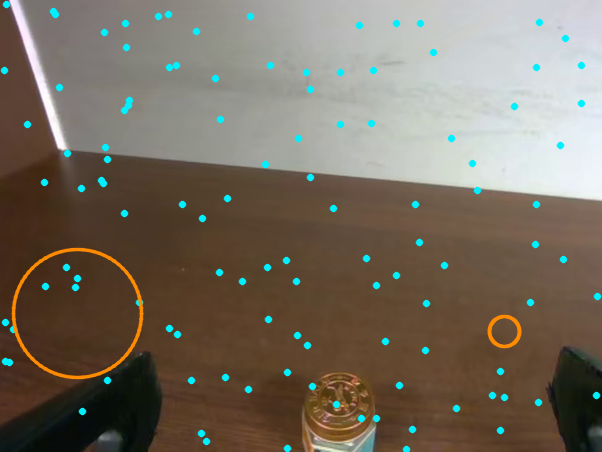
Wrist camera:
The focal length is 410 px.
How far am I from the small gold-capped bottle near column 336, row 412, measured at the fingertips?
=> 14.2 centimetres
